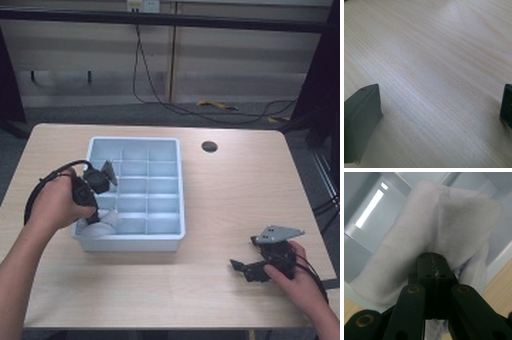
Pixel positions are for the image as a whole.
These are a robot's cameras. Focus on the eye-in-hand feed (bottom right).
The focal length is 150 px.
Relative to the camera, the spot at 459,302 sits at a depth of 6.4 centimetres.
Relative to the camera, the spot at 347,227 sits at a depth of 15.6 centimetres.
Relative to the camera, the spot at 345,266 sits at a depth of 10.6 centimetres.
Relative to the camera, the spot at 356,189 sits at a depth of 14.2 centimetres.
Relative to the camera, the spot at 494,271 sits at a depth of 10.8 centimetres.
